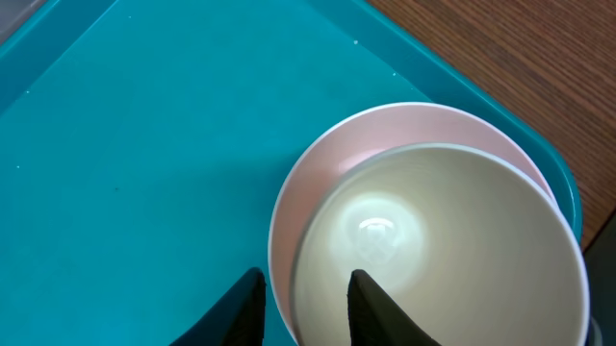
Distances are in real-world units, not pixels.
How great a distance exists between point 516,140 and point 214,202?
16.9 centimetres

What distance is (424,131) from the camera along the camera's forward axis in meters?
0.126

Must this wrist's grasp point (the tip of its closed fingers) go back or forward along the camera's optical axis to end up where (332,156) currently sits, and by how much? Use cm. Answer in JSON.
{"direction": "forward", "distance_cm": 3.2}

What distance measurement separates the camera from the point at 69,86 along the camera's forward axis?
0.181 m

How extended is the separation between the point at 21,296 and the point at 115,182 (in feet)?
0.251

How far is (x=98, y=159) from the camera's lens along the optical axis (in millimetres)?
175

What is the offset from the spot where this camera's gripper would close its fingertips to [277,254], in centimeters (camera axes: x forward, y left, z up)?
(2.6, 1.0, 0.3)

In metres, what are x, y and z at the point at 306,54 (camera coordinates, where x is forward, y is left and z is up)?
(0.184, -0.001, 0.069)

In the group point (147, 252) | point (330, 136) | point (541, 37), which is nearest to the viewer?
point (330, 136)

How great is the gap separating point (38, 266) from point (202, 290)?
0.300 ft

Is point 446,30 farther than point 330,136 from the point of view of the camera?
Yes

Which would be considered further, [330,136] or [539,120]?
[539,120]

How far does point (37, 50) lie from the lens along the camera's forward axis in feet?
0.574

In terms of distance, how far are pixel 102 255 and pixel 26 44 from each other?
12.4cm

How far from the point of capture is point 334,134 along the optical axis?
0.411ft

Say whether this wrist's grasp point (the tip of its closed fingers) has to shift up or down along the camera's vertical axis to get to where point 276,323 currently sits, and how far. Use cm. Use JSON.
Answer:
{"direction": "down", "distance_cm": 4.5}

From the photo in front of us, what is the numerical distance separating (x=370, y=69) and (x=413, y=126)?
70mm

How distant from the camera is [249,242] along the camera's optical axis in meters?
0.169

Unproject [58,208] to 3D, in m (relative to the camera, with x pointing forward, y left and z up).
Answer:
(0.172, 0.137, -0.020)

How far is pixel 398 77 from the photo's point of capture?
18.2 centimetres

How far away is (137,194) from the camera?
6.81 inches

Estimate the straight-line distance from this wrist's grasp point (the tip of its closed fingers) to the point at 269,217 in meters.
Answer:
0.079

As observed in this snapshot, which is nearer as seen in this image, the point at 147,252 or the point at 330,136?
the point at 330,136

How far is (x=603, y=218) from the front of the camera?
17.4cm

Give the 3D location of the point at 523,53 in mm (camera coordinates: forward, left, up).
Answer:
(188, -132, 72)

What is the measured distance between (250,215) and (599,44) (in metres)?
0.232

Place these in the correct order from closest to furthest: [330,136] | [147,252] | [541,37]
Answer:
[330,136]
[147,252]
[541,37]
